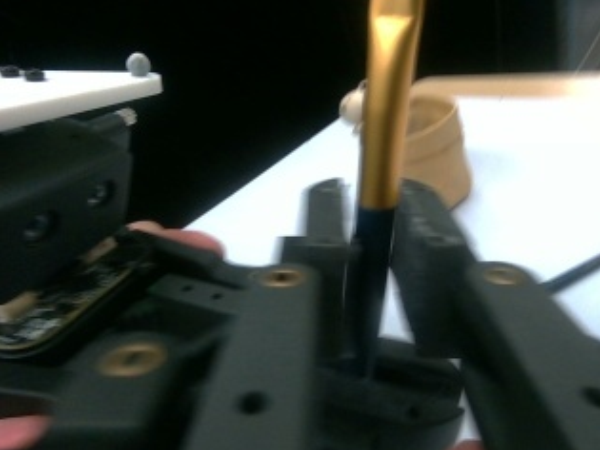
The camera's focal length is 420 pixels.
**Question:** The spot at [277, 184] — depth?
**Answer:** about 18.6 inches

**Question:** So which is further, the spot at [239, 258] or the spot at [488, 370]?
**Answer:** the spot at [239, 258]

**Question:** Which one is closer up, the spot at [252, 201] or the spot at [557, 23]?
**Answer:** the spot at [252, 201]

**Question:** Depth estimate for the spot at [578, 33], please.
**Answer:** about 54.4 inches

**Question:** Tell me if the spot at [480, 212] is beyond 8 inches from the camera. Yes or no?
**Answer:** yes

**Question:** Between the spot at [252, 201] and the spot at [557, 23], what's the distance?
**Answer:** about 52.4 inches

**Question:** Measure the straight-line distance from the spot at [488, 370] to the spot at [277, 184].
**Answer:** about 16.6 inches

